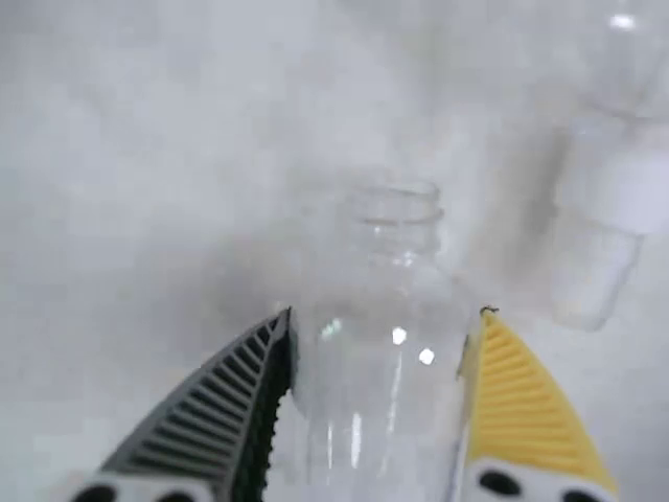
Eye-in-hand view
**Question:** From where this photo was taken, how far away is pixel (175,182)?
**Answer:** 0.119 m

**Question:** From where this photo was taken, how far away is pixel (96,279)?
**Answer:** 0.134 m

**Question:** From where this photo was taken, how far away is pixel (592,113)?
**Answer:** 0.115 m

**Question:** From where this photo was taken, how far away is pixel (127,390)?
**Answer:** 0.157 m

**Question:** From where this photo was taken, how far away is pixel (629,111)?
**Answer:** 0.115 m

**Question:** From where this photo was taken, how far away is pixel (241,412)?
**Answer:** 0.093 m

